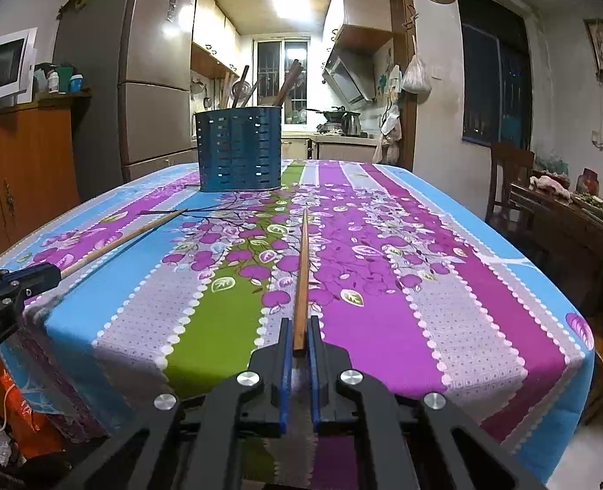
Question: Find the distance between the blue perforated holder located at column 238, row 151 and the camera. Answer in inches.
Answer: Along the camera's viewing axis, the blue perforated holder located at column 238, row 151 is 16.1 inches out.

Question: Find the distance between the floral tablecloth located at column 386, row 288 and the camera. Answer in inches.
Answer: Along the camera's viewing axis, the floral tablecloth located at column 386, row 288 is 7.3 inches out.

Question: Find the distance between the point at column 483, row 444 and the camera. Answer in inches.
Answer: Along the camera's viewing axis, the point at column 483, row 444 is 1.6 inches out.

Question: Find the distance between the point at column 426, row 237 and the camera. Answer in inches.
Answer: Along the camera's viewing axis, the point at column 426, row 237 is 10.7 inches out.

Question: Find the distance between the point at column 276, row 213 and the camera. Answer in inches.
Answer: Along the camera's viewing axis, the point at column 276, row 213 is 12.9 inches out.

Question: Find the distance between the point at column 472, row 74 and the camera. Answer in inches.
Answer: Along the camera's viewing axis, the point at column 472, row 74 is 50.2 inches out.

